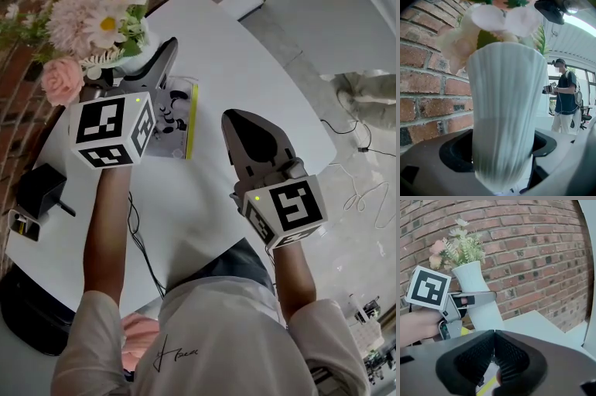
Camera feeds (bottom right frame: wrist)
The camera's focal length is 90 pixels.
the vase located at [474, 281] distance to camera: 20.9cm
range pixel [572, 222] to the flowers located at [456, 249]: 75.9cm
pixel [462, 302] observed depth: 18.4cm
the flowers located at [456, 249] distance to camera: 17.4cm
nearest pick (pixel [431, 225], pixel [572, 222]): pixel [431, 225]
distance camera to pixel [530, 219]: 35.6cm
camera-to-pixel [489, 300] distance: 21.8cm
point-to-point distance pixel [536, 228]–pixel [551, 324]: 47.1cm
